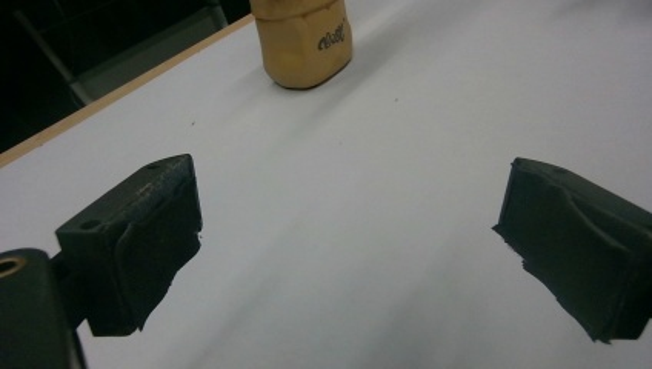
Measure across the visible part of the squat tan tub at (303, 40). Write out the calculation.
Real size: about 7.9 cm
Edge pixels: (260, 44), (351, 44)
Apparent size = 351 - 260 = 91 px
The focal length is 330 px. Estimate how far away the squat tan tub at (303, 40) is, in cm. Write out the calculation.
Distance = focal length * real size / apparent size = 330 * 7.9 / 91 = 28.6 cm
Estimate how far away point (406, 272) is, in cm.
15.1
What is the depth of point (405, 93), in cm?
25.6
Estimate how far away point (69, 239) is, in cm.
6.2
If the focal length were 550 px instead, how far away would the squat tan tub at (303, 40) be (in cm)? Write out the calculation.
Distance = focal length * real size / apparent size = 550 * 7.9 / 91 = 47.7 cm
